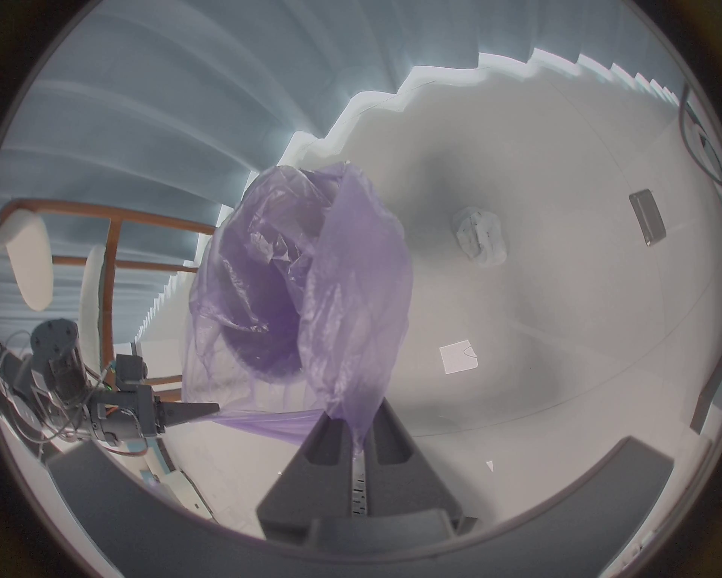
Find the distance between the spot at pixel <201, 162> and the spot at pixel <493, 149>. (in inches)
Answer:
approximately 26.4 inches
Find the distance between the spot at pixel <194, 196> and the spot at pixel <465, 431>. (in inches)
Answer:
approximately 35.7 inches
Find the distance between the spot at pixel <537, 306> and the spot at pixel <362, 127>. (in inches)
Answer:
approximately 21.2 inches
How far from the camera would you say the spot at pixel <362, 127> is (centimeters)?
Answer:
approximately 39.2 centimeters
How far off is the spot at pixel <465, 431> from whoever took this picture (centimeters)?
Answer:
approximately 29.0 centimeters
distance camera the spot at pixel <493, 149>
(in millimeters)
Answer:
approximately 291 millimeters
